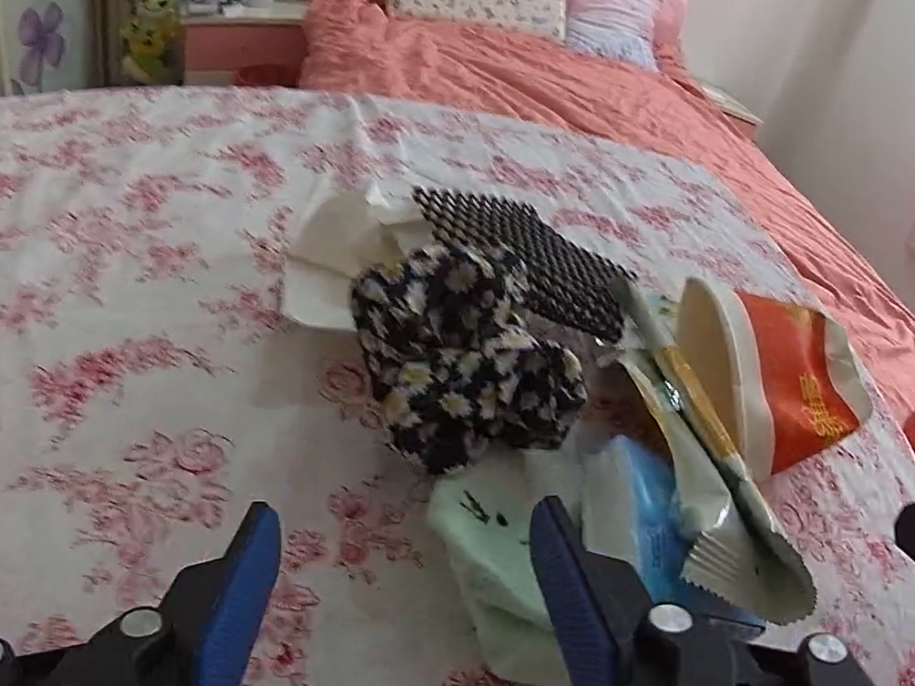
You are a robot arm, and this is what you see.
To grasp the floral scrunchie, what opening width is needed, in mm?

51 millimeters.

